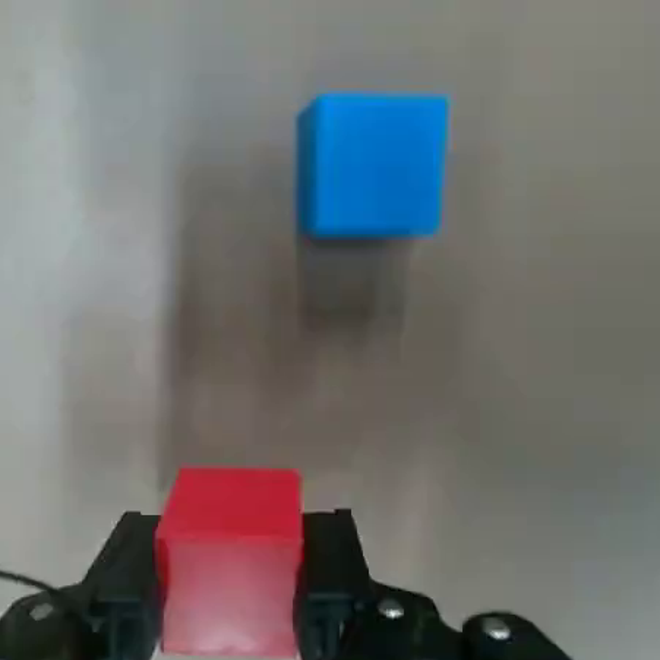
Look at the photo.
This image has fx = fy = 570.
### Tell me how far into the scene the red magnetic block @ (230, 574) sits, measured from the camera. Give it in inches. Tell me briefly.
Looks like 4.8 inches.

### Please work out how wide the red magnetic block @ (230, 574) is. Give it in inches. Tell me briefly.
Roughly 1.2 inches.

### The blue block @ (372, 164) is how far from the camera in inches? Tell me briefly.
Looks like 5.9 inches.

### Calculate the distance from the blue block @ (372, 164) to the red magnetic block @ (230, 574). Give it in inches. Tell me briefly.
Looks like 4.3 inches.

